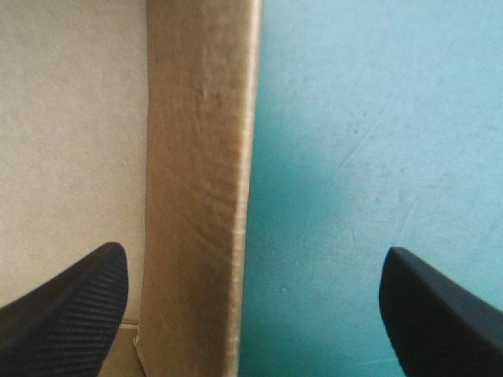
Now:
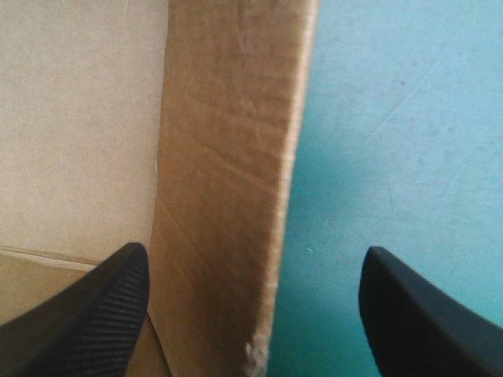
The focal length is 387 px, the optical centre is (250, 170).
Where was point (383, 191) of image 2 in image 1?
[347, 229]
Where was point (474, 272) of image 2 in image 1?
hidden
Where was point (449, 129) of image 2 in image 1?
[401, 170]
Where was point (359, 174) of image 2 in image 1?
[324, 216]
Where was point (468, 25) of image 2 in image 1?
[408, 78]
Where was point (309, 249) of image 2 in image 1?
[284, 288]
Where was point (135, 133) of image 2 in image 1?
[115, 191]
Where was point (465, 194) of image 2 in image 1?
[422, 228]
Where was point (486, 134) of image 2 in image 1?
[435, 173]
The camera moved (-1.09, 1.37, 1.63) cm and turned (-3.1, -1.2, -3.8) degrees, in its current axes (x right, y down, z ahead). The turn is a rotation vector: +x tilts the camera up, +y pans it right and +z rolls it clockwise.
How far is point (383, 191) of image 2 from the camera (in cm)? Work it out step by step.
Same point in image 1: (347, 229)
Lens distortion: small
Corrected for the turn = (347, 229) rotated by (3.1, 1.2, 3.8) degrees = (351, 215)
Disparity in x = 351 − 383 = -32 px
Pixels from centre = 351 − 250 = 101 px
Depth = (focal length × move right − pixels from centre × move ahead) / disparity = (387 × (-1.09) − 101 × 1.63) / (-32) = (-421.83 − 164.63) / (-32) = -586.46 / (-32) = 18.3 cm
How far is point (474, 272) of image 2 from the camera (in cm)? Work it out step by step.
Same point in image 1: hidden, so can't triangulate
Estimated depth ≈ 19.5 cm
